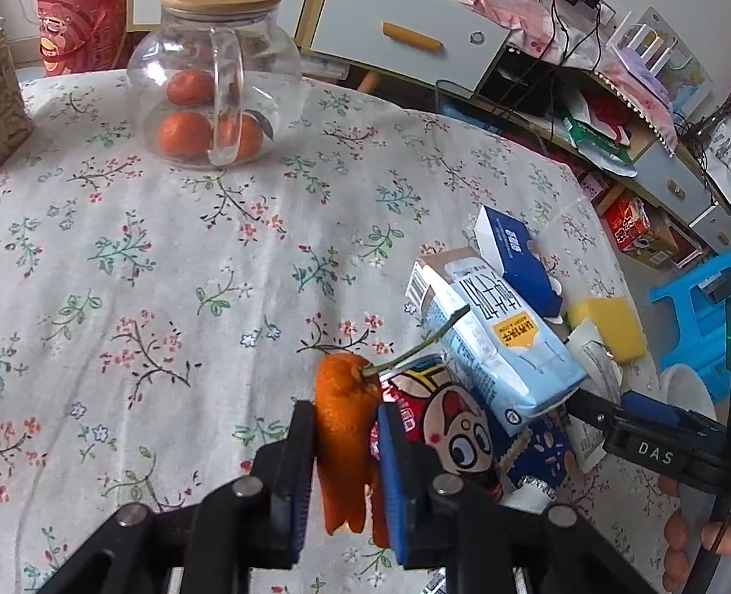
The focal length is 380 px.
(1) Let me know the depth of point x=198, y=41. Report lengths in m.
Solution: 0.177 metres
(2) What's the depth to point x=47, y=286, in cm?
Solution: 17.1 centimetres
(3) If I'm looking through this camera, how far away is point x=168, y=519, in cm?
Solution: 6.2 centimetres
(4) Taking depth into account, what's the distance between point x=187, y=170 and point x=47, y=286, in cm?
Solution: 12.9 centimetres
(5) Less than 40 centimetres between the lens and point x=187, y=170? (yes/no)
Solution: yes
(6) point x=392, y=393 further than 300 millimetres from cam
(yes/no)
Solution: no
